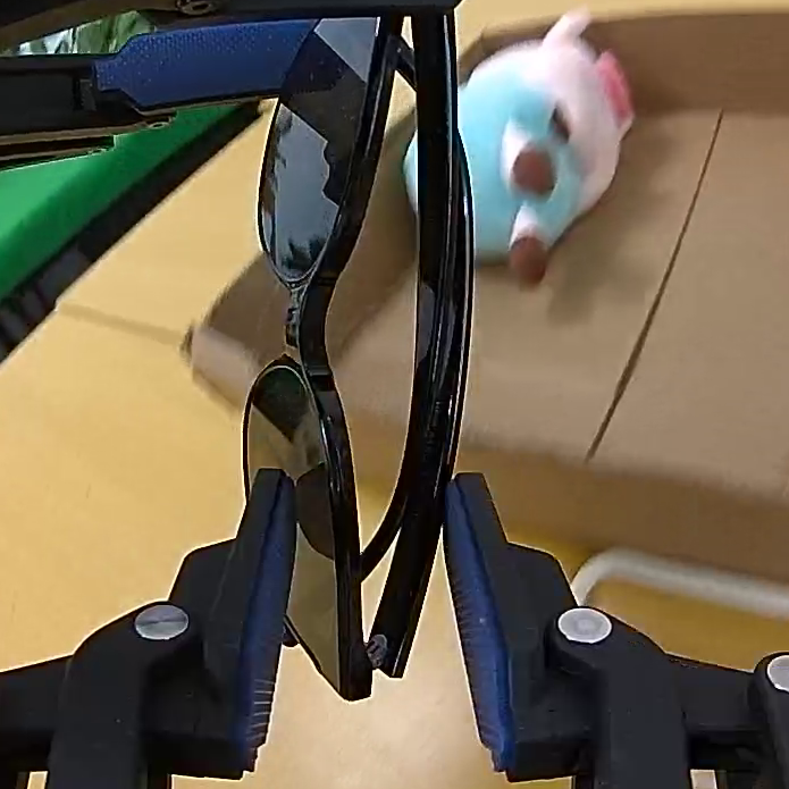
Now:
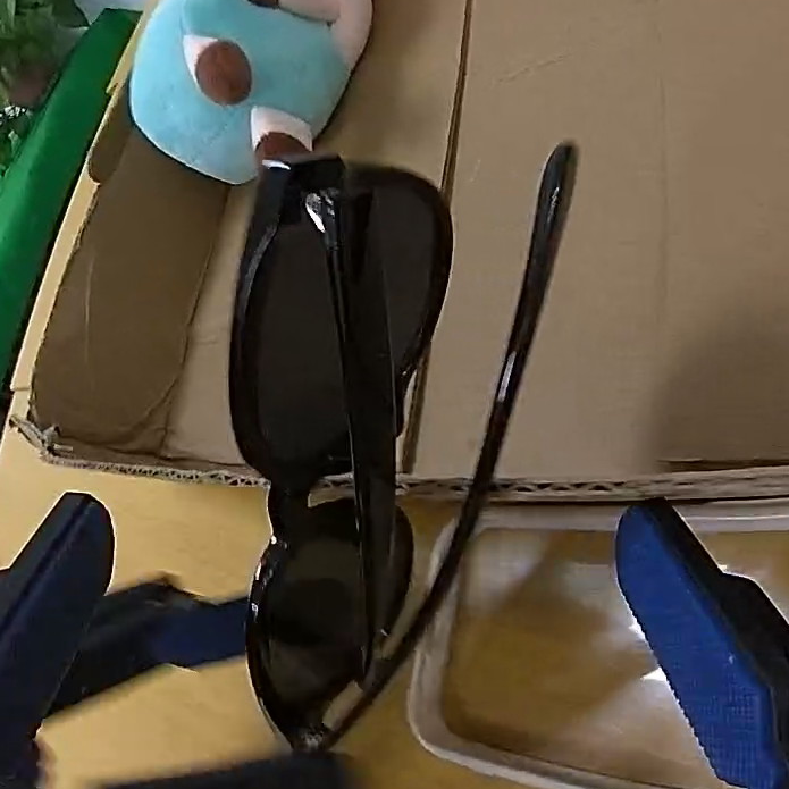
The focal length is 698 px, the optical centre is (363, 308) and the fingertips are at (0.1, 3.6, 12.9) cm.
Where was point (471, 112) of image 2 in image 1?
[673, 289]
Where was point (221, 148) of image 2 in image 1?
[493, 224]
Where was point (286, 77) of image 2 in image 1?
[553, 199]
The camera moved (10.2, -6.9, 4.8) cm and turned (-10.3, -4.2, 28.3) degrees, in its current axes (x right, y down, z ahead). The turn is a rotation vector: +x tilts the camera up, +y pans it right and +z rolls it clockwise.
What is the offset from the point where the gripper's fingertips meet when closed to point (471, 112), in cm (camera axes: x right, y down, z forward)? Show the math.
Same point in image 1: (673, 289)
Lens distortion: too large to triangulate
Depth by eye ≈ 25.8 cm
Right of the camera ≈ 4.2 cm
Down from the camera ≈ -7.5 cm
From the fingertips = (right, down, depth) - fingertips = (4.2, -7.5, 25.8) - (0.1, 3.6, 12.9) = (4.1, -11.1, 12.9) cm
Between the fingers? no
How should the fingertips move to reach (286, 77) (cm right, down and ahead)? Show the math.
Same point in image 1: (553, 199)
Lens distortion: small
Corrected for the turn = (553, 199) rotated by (10.3, 4.2, -28.3) degrees = (507, -31)
Shift in x = 507 - 286 = 221 px
Pixels from centre = 507 - 363 = 144 px
Depth = (focal length * move right - pixels from centre * move ahead) / shift = (698 * 10.2 - 144 * 4.8) / 221 = (7119.6 - 691.2) / 221 = 6428.4 / 221 = 29.1 cm
Right of the camera ≈ -3.3 cm
Down from the camera ≈ -10.0 cm
From the fingertips = (right, down, depth) - fingertips = (-3.3, -10.0, 29.1) - (0.1, 3.6, 12.9) = (-3.4, -13.6, 16.2) cm
Between the fingers? no
